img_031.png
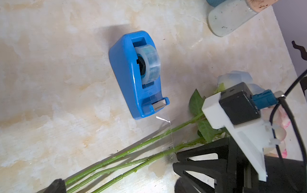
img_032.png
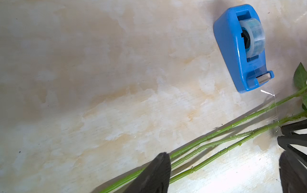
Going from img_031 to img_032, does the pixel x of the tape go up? yes
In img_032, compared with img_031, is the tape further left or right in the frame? right
